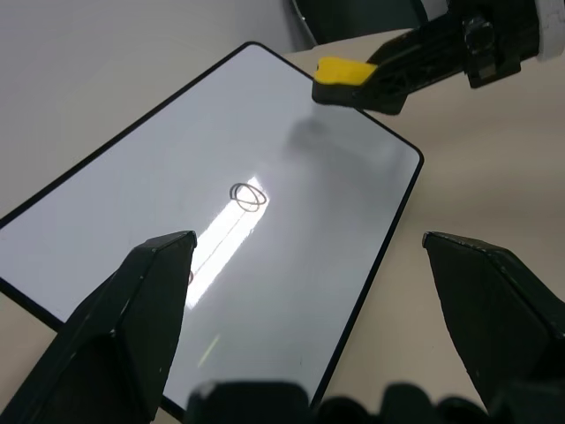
| which farther point 107,291 or point 485,15 | Point 485,15 |
| less depth (point 311,119 vs point 561,312) | Point 561,312 |
| distant one of point 444,15, point 393,181 | Point 393,181 |
| point 449,56 range from camera | 191 millimetres |
| Euclidean point 561,312–point 107,291 | 85 millimetres |
